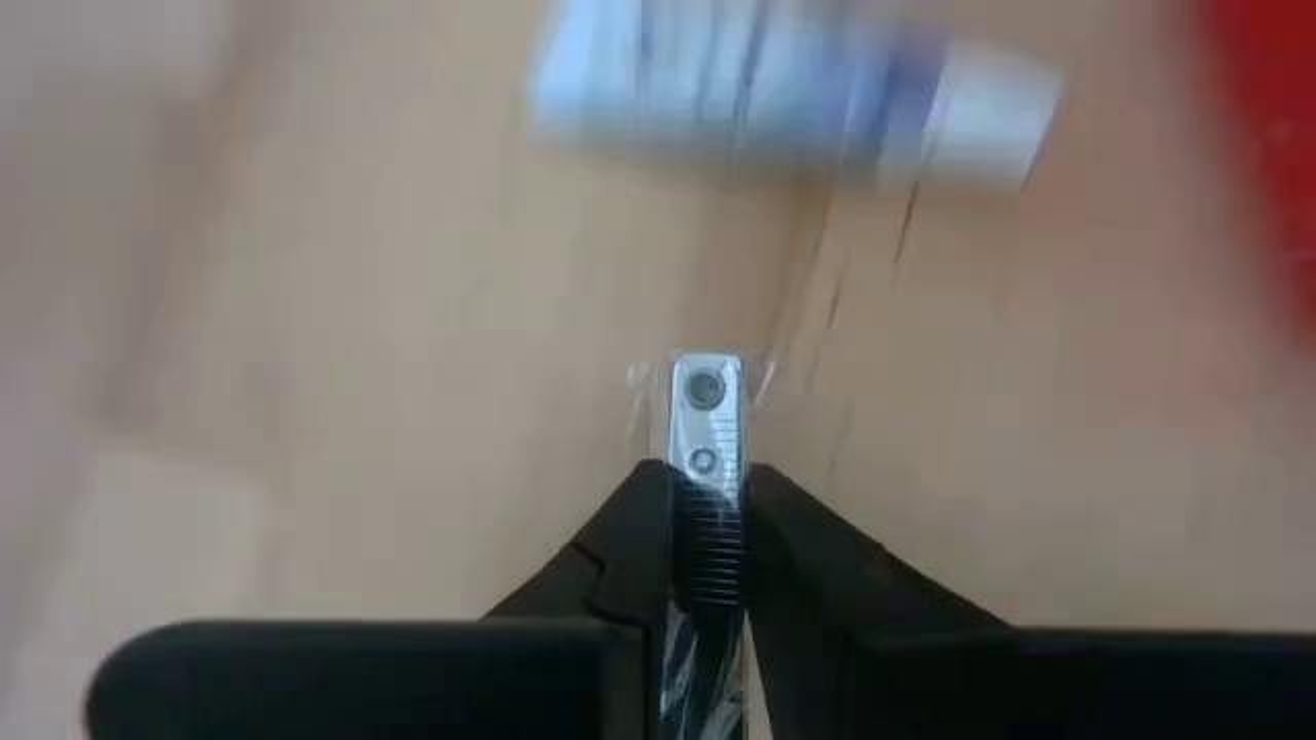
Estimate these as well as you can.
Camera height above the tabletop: 129 mm
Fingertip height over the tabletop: 18 mm
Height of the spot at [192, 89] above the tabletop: 0 mm
